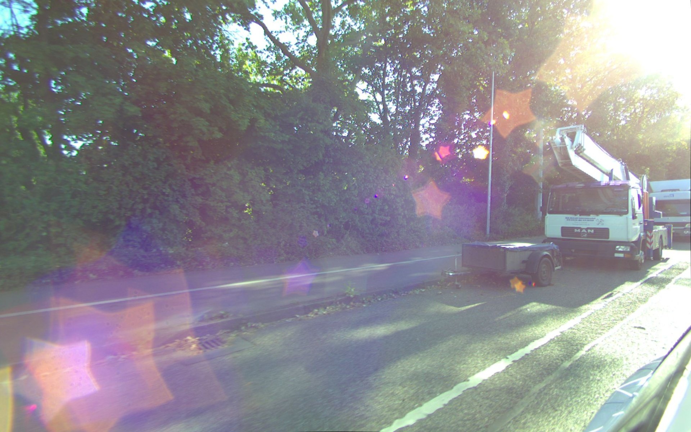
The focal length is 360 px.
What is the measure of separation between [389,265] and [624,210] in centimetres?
652

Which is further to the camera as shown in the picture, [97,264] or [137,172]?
[137,172]

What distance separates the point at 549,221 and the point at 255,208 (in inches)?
343

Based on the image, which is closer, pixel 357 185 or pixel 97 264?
pixel 97 264

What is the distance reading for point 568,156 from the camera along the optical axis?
9.39m

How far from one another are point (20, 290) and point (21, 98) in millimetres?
5082

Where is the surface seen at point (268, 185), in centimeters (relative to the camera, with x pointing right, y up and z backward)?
(-186, 66, -917)

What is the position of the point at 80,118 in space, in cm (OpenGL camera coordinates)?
(-481, 166, -660)

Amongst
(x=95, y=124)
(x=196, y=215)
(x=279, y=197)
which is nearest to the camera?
(x=95, y=124)

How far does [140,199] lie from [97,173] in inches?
36.4

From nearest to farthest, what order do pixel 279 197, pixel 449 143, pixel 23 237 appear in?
1. pixel 23 237
2. pixel 279 197
3. pixel 449 143

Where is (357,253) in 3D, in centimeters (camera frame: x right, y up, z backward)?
(49, -119, -1049)

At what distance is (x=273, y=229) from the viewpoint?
8.97 metres

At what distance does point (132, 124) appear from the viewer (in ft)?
24.4

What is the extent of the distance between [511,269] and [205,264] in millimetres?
6382

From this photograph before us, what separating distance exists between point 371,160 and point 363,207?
64.8 inches

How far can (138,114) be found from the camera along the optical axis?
746 cm

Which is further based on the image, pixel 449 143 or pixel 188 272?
pixel 449 143

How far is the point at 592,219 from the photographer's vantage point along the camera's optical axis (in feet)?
32.8

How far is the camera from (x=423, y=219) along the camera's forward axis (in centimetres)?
1386

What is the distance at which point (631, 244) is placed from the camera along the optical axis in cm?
945

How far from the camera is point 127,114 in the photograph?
24.2 ft

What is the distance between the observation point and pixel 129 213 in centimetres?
709
